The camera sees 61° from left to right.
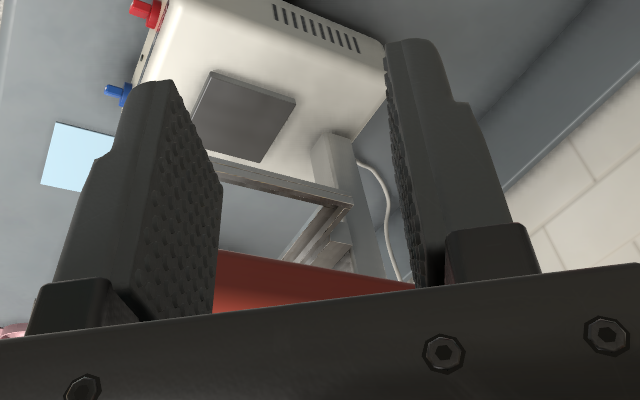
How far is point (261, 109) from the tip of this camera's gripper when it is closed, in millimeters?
409

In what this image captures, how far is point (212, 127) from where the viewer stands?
1.765ft

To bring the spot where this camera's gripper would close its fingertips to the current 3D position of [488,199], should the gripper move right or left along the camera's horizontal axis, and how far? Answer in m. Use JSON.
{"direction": "right", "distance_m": 0.032}

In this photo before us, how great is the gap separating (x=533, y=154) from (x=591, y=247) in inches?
5.03

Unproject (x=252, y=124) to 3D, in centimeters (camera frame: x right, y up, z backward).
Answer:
(-6.7, 7.5, -54.3)

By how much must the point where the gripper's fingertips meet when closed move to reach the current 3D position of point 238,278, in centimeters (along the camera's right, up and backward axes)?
(-4.2, -6.4, -19.6)

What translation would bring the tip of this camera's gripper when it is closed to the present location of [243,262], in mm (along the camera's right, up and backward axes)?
(-41, -56, -205)

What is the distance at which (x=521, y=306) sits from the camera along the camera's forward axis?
0.06 m

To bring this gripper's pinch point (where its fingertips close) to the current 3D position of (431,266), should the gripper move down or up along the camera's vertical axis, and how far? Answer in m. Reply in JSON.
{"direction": "down", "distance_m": 0.028}

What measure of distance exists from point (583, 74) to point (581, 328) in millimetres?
605

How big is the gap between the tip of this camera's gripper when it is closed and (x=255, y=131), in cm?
42.7

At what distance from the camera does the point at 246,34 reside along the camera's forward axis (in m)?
0.48

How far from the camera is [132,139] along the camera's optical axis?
0.10 meters

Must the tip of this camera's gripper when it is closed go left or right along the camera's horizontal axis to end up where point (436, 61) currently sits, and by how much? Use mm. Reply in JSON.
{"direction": "right", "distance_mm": 29}

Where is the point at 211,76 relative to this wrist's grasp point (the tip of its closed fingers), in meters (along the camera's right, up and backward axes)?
(-0.091, 0.093, -0.364)

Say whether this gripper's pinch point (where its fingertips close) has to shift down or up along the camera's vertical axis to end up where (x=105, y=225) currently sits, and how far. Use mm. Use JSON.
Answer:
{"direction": "down", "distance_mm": 22}

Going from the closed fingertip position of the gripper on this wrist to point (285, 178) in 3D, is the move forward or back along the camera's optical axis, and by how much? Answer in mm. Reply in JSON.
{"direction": "forward", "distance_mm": 289}

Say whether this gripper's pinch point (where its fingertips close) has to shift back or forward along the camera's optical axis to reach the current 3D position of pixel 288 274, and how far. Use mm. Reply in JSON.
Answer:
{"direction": "forward", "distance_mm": 217}

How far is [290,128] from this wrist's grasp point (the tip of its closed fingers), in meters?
0.44

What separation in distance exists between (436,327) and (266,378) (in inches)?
0.81
